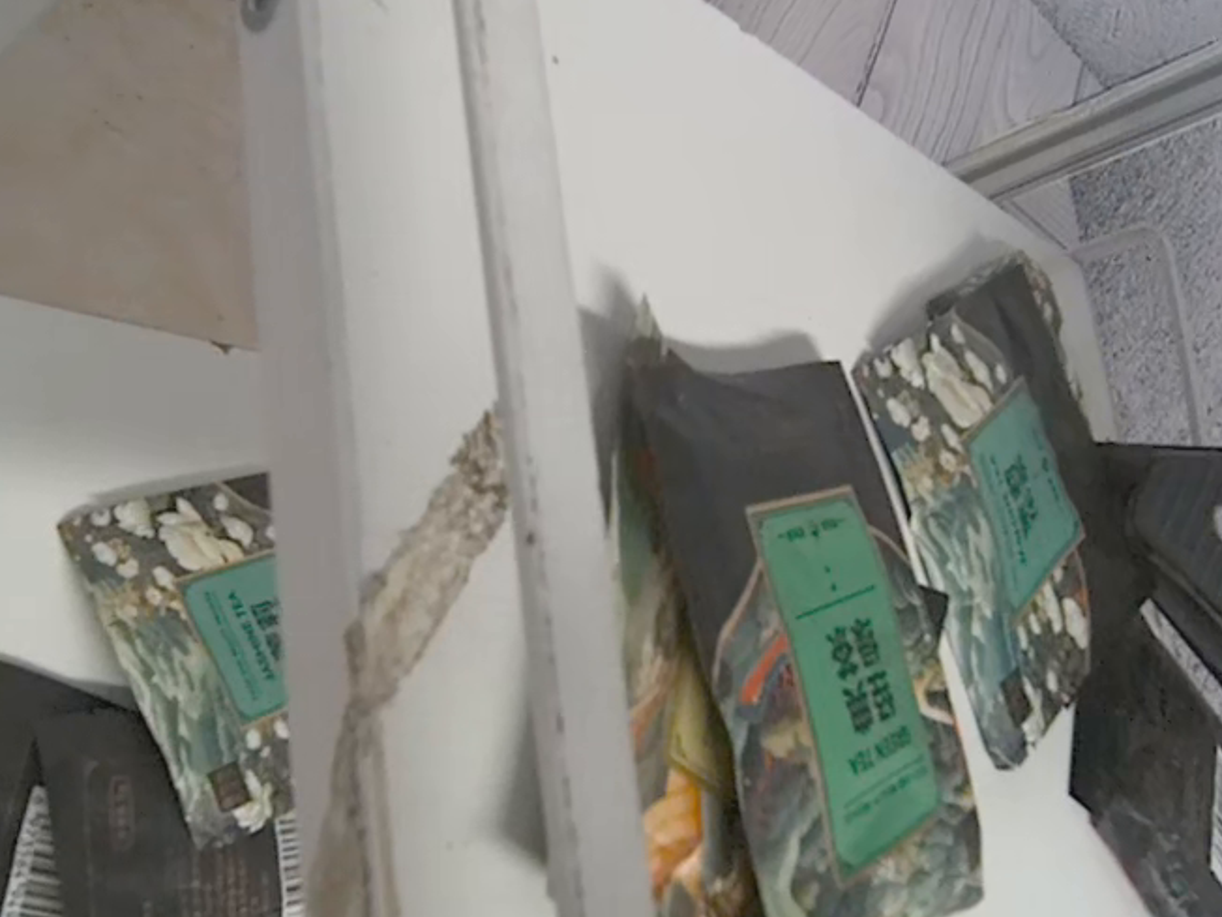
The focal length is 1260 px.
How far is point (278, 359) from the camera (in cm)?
13.6
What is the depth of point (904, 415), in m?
0.227
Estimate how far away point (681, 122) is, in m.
0.199
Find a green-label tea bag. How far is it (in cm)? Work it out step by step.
Pixel: (173, 554)
Edges: (159, 492), (223, 845)
Size in pixels = √((223 - 159)² + (845 - 492)²) = 359 px
Actual size ≈ 7.9 cm
Distance = focal length · actual size / size in pixels = 1260 · 7.9 / 359 = 27.7 cm
